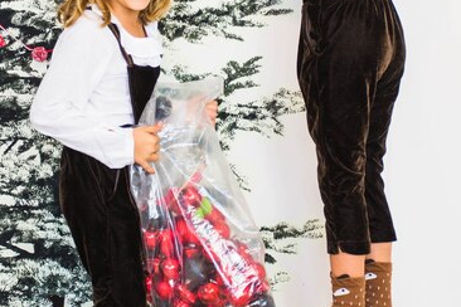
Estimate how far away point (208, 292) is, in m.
2.04
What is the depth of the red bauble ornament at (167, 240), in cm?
206.4
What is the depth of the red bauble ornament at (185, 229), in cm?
206.8
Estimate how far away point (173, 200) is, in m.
2.09
